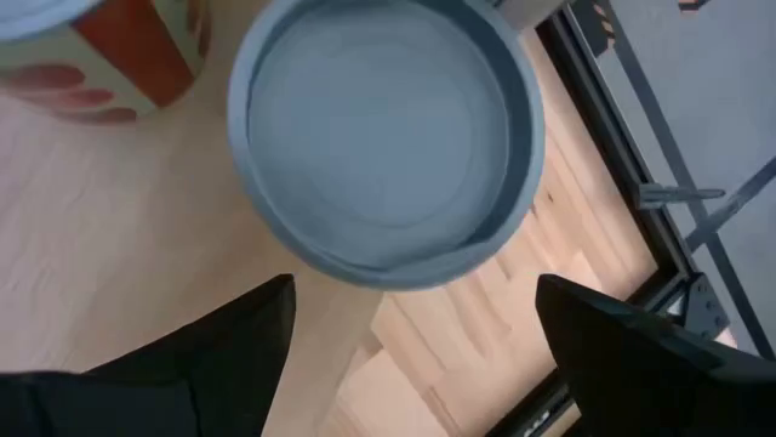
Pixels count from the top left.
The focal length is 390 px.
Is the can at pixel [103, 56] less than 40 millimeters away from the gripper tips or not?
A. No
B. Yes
A

